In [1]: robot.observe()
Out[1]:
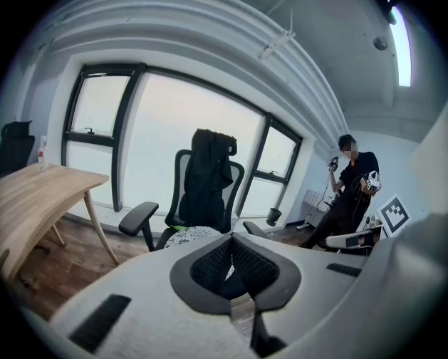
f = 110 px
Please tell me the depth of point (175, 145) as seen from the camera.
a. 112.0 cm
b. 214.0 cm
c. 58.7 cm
a

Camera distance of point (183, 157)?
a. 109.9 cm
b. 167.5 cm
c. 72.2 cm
c

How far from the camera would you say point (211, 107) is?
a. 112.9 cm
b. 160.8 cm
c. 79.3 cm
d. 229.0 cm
a

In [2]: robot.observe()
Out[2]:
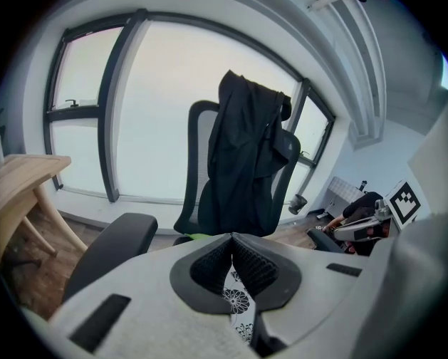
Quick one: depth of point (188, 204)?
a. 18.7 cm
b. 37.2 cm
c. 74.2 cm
b

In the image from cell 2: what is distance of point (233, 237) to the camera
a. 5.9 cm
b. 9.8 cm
b

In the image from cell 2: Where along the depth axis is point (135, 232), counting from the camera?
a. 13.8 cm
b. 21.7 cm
a

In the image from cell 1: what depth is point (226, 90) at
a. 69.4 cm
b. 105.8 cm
b

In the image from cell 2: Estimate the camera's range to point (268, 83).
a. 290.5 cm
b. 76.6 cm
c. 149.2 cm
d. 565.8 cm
b

